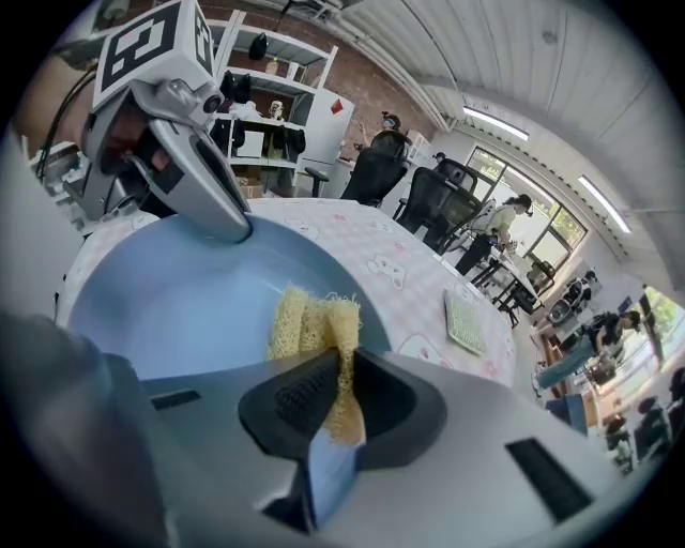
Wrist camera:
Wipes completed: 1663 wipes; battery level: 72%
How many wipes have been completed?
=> 1663 wipes
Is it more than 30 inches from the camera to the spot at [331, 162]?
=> yep
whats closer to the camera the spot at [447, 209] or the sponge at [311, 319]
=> the sponge at [311, 319]
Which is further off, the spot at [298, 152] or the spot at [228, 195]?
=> the spot at [298, 152]
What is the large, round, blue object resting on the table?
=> It is a blue plate or shallow dish.
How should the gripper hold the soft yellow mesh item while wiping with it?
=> Firmly, with light, even wiping pressure.
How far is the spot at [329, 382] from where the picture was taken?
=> 3.4 inches
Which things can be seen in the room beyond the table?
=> Office chairs, shelves, people, windows and ceiling lights are visible.
